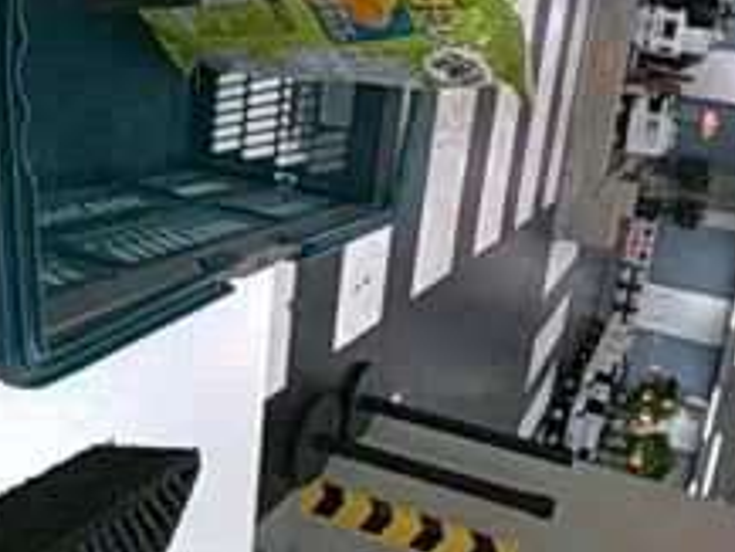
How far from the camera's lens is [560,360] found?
29.991ft

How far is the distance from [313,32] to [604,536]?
264.0 cm

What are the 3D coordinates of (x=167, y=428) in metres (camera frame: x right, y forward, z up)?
(-0.147, 0.592, -0.114)

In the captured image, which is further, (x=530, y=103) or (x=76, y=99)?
(x=530, y=103)

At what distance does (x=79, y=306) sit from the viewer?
0.880 feet

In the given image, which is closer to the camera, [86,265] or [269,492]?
[86,265]

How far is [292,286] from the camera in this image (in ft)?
7.70

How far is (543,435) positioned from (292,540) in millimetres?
6701

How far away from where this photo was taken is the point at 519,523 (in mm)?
2660

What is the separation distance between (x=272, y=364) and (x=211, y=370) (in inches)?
68.64

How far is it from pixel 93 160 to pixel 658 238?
42.834 ft

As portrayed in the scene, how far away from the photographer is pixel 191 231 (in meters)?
0.38

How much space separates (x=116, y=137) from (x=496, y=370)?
211.75 inches

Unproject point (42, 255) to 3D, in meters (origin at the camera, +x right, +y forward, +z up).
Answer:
(-0.129, 0.319, 0.009)

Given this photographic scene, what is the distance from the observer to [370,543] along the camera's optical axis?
270.5 cm

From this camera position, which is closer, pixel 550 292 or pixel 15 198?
pixel 15 198

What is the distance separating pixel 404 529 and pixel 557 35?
365.0cm

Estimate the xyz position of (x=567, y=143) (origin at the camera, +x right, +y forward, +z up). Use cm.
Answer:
(177.7, 628.4, 117.1)

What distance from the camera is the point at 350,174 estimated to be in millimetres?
478

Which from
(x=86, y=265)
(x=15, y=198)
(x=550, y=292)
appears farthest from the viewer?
(x=550, y=292)

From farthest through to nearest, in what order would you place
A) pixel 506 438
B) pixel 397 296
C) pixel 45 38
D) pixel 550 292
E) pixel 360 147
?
pixel 550 292 → pixel 397 296 → pixel 506 438 → pixel 360 147 → pixel 45 38

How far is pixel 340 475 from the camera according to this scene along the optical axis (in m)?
2.81

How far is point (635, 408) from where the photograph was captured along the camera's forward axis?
1035.1cm
